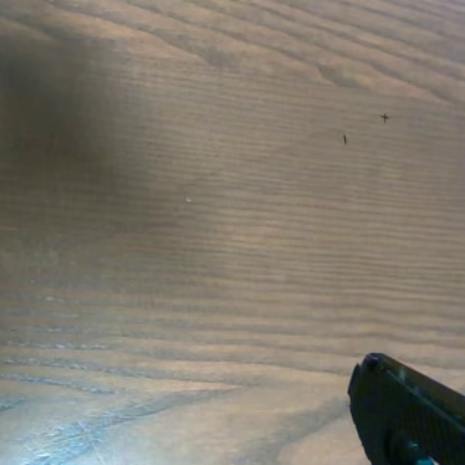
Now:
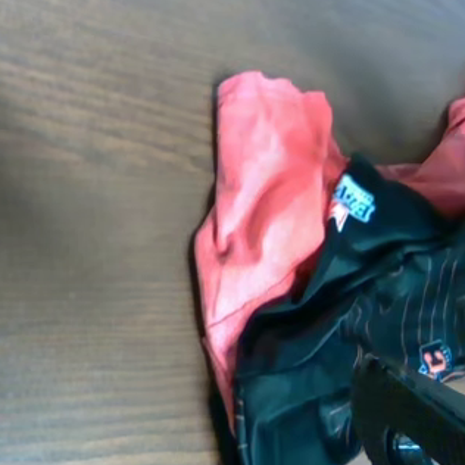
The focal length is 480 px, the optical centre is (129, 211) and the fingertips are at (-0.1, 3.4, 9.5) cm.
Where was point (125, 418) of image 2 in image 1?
[235, 327]
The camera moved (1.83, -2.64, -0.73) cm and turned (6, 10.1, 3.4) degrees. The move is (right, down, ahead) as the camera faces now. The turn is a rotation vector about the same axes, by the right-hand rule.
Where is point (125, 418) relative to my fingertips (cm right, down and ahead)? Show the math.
Match in image 1: (235, 327)
Lens distortion: small
Without the rotation = (235, 327) rotated by (-6, -10.1, -3.4) degrees = (159, 374)
Shift in y = 374 - 418 = -44 px
Pixels from centre = 374 - 211 = 163 px
Depth = (focal length * move down - pixels from centre * move ahead) / shift = (480 * (-2.64) - 163 * (-0.73)) / (-44) = (-1267.2 - (-118.99)) / (-44) = -1148.21 / (-44) = 26.1 cm
Right of the camera = (x - centre x) * depth / focal length = (125 - 129) * 26.1 / 480 = -0.2 cm
Down from the camera = (y - centre y) * depth / focal length = (418 - 211) * 26.1 / 480 = 11.3 cm
Offset = (right, down, depth) - fingertips = (-0.2, 11.3, 26.1) - (-0.1, 3.4, 9.5) = (-0.1, 7.9, 16.6) cm
Would the fingertips close on that exact spot? no
